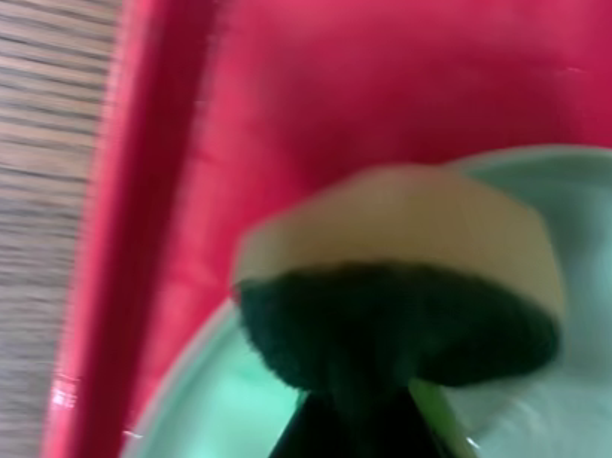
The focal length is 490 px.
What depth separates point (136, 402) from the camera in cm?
11.2

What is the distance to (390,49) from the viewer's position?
0.333 feet

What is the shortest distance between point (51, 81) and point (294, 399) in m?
0.083

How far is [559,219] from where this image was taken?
0.399 feet

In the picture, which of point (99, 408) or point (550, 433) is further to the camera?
point (550, 433)

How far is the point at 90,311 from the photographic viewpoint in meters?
0.106

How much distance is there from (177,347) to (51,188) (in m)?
0.041

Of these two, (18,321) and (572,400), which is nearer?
(18,321)

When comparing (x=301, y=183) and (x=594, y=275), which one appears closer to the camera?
(x=301, y=183)

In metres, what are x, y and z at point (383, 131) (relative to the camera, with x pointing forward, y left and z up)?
(0.106, -0.017, 0.022)

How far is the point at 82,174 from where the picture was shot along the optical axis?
0.099 meters

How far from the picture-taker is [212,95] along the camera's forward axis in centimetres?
9.7

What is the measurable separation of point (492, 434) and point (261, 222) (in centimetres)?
9.4

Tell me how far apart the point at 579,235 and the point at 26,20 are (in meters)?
0.134

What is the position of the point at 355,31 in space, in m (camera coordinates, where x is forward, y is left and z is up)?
(0.099, -0.010, 0.041)

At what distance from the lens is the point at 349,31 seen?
0.099m

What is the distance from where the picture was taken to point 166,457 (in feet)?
0.380

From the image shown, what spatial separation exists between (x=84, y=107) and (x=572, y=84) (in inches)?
4.26

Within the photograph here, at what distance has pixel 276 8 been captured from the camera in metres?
0.095

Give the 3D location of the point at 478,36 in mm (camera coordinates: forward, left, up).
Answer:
(104, -39, 43)

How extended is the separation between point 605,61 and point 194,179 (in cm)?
10.1
